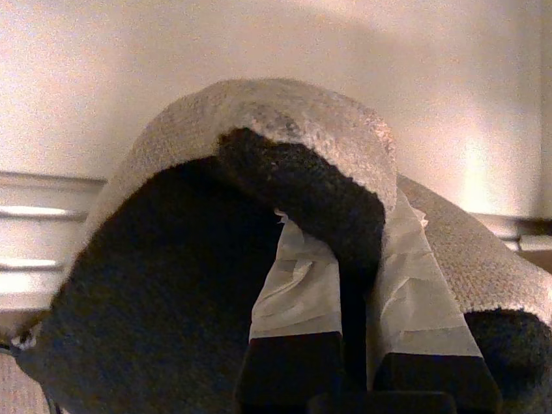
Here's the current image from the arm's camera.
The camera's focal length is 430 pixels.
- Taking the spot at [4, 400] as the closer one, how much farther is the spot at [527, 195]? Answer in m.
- 0.161 m.
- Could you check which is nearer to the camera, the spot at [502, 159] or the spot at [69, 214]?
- The spot at [69, 214].
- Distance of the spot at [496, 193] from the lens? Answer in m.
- 0.588 m.
